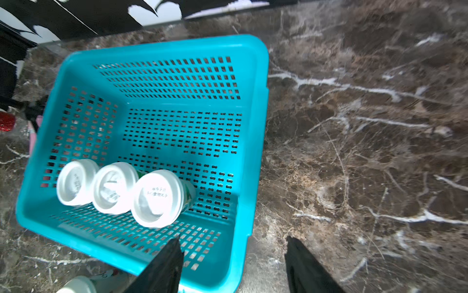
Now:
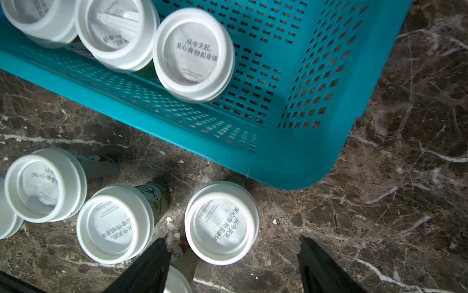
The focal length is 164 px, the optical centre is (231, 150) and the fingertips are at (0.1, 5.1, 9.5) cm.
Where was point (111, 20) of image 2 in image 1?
[111, 185]
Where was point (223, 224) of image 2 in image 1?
out of view
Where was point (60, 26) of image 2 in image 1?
[85, 195]
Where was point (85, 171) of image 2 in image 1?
[98, 291]
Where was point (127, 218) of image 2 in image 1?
out of view
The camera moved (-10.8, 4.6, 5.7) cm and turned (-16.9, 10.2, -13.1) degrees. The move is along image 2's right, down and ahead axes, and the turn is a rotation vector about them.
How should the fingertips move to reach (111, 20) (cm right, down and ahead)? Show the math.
Same point in image 1: (111, 185)
Lens distortion: small, but non-square pixels can throw off triangulation
Estimated depth ≈ 15.0 cm
Right of the camera ≈ -11.0 cm
Down from the camera ≈ -11.1 cm
Offset = (right, down, depth) - fingertips = (-11.0, -11.1, 15.0) - (0.1, 5.1, 9.5) = (-11.1, -16.2, 5.5) cm
Between the fingers? no
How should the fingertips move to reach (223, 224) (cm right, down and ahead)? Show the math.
Same point in image 1: out of view, so can't triangulate
Estimated depth ≈ 15.9 cm
Right of the camera ≈ -0.8 cm
Down from the camera ≈ 6.7 cm
Offset = (right, down, depth) - fingertips = (-0.8, 6.7, 15.9) - (0.1, 5.1, 9.5) = (-0.9, 1.6, 6.4) cm
Between the fingers? no
